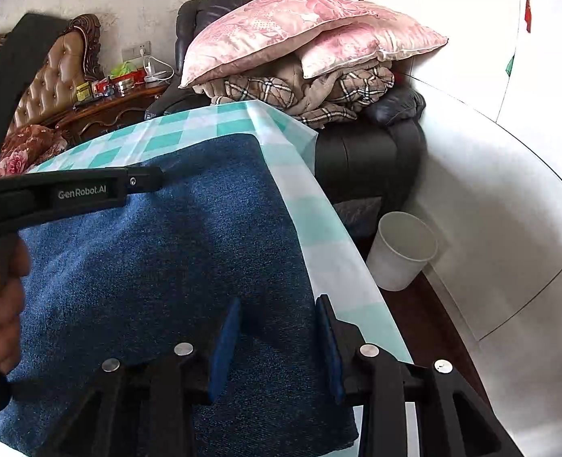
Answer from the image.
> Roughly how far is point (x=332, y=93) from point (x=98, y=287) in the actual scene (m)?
0.728 metres
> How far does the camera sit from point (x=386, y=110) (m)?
0.674 metres
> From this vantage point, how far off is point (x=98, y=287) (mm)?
117 millimetres
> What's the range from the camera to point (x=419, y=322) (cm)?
78.4 centimetres
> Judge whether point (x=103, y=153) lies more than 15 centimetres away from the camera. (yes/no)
yes
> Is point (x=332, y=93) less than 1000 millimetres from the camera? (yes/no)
yes
